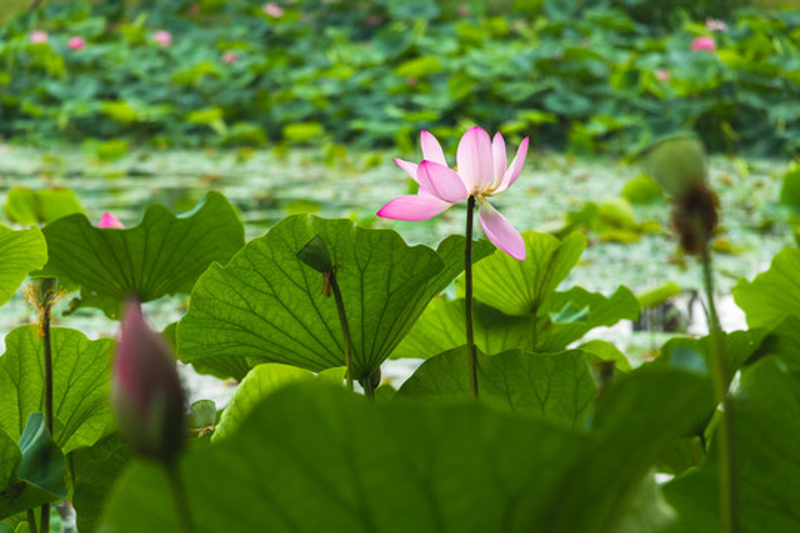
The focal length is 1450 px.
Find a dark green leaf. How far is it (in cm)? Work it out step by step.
Location: (142, 252)
Endpoints: (43, 271), (243, 233)
Apparent span = sqrt((243 - 43)^2 + (271 - 233)^2) = 204 px
True span: about 33.5 cm
Depth = focal length * true span / apparent span = 1450 * 33.5 / 204 = 238.1 cm
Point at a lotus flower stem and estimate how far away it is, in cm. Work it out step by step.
Location: (470, 298)
Endpoints: (468, 199), (473, 397)
Apparent span = sqrt((473 - 468)^2 + (397 - 199)^2) = 198 px
True span: about 23.6 cm
Depth = focal length * true span / apparent span = 1450 * 23.6 / 198 = 172.8 cm
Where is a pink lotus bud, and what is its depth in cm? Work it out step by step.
Location: (147, 390)
Endpoints: (131, 299), (162, 461)
Apparent span = sqrt((162 - 131)^2 + (461 - 299)^2) = 165 px
True span: about 12.6 cm
Depth = focal length * true span / apparent span = 1450 * 12.6 / 165 = 110.7 cm
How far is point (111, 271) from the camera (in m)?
2.371
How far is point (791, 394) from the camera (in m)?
1.426
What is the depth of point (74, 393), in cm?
198.8
